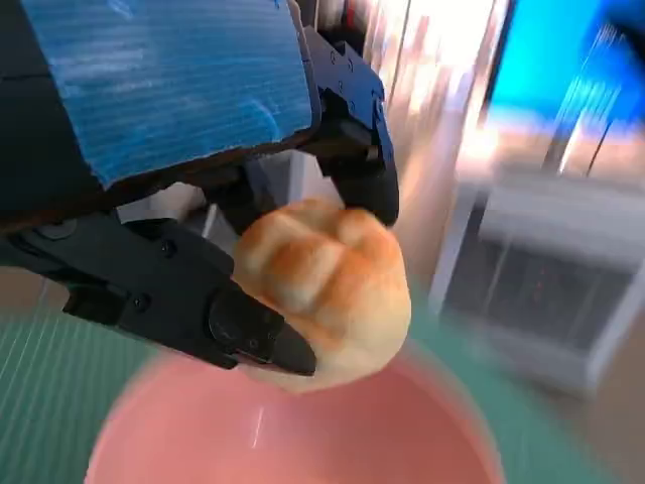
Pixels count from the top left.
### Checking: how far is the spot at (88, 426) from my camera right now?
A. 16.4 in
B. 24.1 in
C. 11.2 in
C

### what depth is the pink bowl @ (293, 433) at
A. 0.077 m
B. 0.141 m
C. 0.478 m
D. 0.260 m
D

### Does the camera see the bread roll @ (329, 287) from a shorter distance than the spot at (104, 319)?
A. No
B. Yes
A

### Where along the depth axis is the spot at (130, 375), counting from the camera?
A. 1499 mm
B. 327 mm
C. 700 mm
B

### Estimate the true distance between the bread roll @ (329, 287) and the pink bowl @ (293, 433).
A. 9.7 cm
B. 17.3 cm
B

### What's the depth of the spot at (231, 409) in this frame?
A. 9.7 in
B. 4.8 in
A

